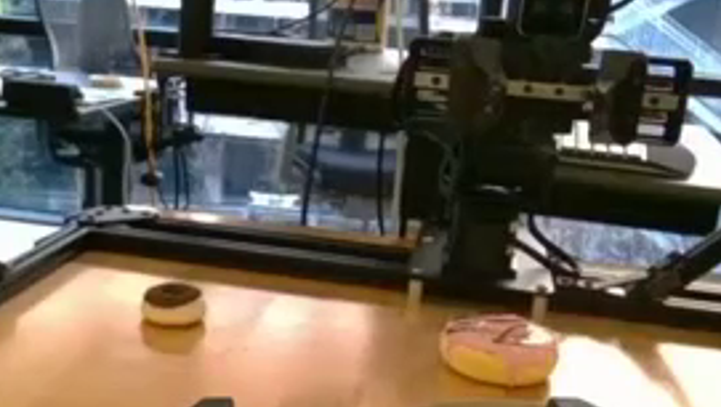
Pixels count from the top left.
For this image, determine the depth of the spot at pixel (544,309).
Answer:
Roughly 75.3cm from the viewpoint.
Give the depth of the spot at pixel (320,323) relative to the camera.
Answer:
Close to 68.8cm.
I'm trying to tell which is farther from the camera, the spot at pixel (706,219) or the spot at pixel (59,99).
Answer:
The spot at pixel (59,99) is the more distant one.
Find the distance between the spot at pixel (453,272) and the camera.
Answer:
77.7cm from the camera.
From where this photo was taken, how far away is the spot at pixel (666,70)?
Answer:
It's 58.4cm away.
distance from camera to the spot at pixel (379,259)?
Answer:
It's 84.7cm away.
